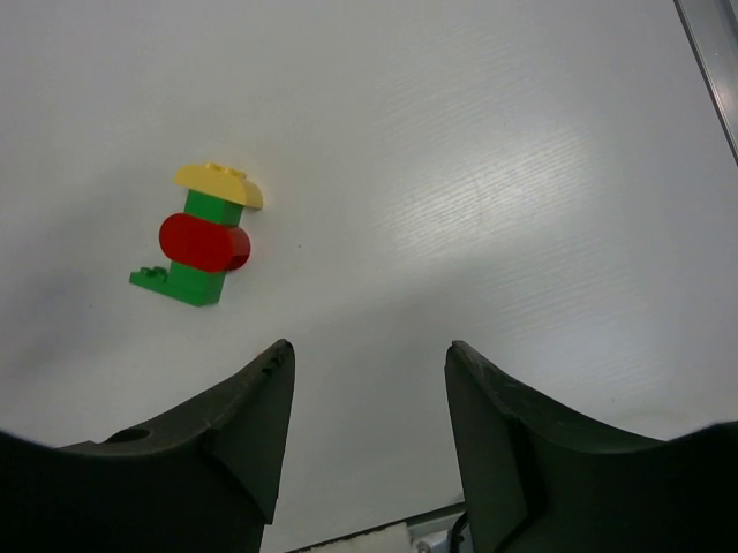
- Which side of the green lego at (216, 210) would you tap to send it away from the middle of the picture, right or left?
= right
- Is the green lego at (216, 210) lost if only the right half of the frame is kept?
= yes
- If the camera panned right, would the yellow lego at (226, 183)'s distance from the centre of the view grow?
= yes
